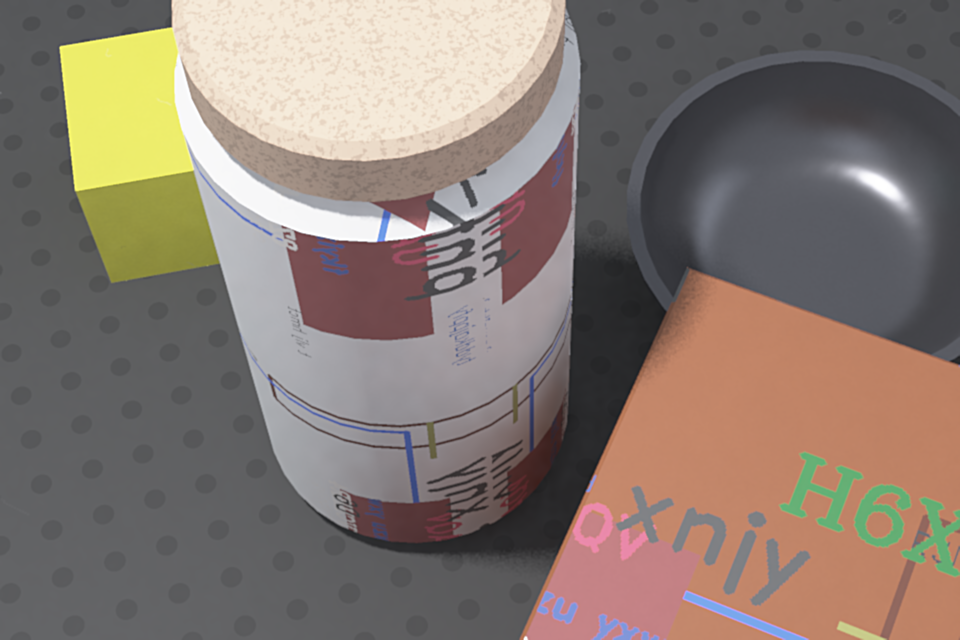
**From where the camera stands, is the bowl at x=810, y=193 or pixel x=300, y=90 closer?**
pixel x=300, y=90

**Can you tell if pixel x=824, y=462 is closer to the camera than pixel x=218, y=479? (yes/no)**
Yes

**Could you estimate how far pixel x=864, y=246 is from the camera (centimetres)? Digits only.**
42.4

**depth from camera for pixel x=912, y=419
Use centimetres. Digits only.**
33.4

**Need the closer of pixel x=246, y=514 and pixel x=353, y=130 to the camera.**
pixel x=353, y=130

